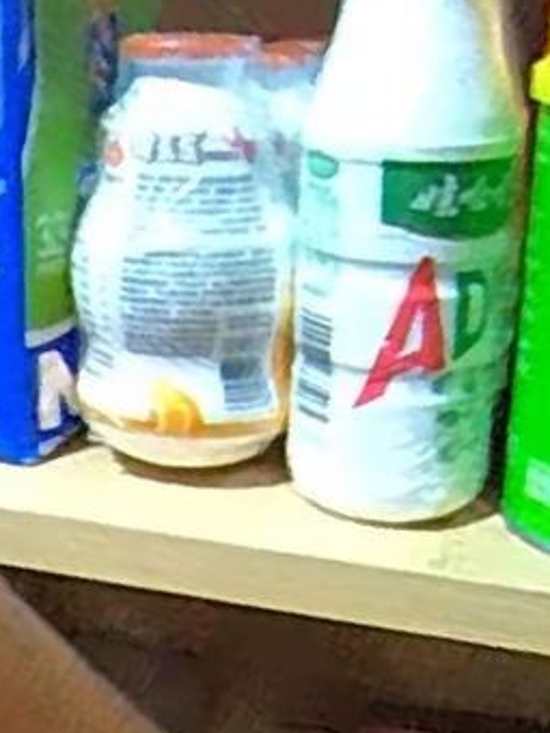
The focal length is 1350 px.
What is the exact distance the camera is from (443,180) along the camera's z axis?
297 millimetres

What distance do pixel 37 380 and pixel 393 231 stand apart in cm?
10.8

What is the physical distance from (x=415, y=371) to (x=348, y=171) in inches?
1.94

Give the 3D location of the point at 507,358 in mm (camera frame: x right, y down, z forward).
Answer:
(56, -2, 328)

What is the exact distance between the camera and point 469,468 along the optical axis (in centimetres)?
32.9

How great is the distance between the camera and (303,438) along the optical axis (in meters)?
0.331

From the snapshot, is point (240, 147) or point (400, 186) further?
point (240, 147)

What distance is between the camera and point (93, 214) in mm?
335

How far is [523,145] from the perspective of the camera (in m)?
0.311

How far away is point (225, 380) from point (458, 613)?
80 millimetres

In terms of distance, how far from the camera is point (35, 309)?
1.139 feet

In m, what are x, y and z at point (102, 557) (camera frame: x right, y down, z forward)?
(-0.042, 0.047, 0.327)

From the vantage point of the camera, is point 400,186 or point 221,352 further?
point 221,352

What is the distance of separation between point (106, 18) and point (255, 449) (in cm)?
12.4

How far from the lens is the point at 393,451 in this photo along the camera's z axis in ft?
1.050

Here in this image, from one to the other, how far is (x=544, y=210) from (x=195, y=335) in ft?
0.286

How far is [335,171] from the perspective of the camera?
30.3 centimetres

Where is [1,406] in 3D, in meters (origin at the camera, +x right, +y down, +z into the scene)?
(-0.072, 0.011, 0.353)

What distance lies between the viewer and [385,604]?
0.312 metres

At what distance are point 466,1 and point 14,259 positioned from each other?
0.415ft
